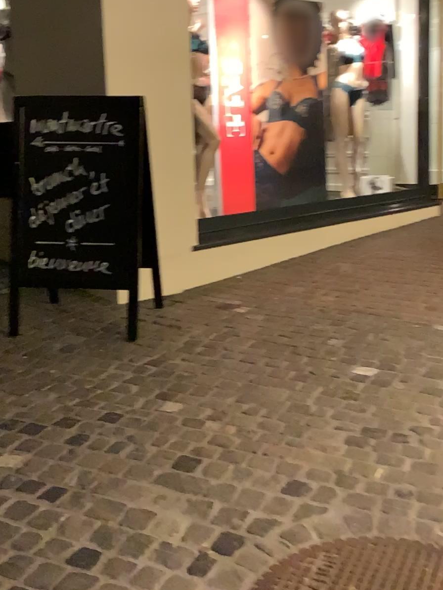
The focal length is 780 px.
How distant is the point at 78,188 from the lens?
13.0ft

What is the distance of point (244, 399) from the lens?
3.27m

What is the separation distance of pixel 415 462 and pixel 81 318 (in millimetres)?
2190

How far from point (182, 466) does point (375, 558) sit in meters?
0.77

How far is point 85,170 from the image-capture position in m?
3.96

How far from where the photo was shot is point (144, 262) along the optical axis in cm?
465

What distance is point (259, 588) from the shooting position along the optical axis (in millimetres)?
2134

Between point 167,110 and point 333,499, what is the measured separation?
290 cm

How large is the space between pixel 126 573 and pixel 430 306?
2.72m

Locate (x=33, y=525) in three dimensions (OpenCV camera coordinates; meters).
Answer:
(-0.56, 0.68, 2.43)

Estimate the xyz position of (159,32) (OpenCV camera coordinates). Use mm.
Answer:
(-374, -1579, 4609)

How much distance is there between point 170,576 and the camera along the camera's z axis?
2.19 metres

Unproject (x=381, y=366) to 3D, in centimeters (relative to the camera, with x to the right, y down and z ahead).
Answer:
(72, 32, 357)

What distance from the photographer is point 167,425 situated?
3.05m

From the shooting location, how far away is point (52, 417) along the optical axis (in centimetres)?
313

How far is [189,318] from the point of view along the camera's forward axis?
14.4 ft
